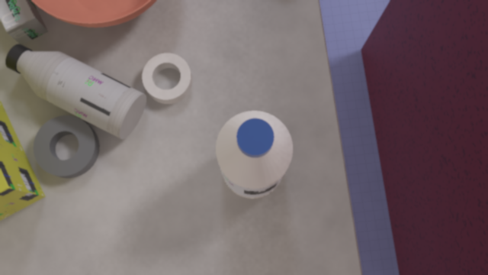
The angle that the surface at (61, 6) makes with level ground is 53°.
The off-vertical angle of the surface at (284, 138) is 32°.
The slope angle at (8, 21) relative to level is 0°.
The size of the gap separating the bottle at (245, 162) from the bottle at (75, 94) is 10.4 cm.
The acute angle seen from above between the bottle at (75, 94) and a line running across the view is 27°.
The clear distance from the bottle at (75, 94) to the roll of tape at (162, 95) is 0.6 cm.
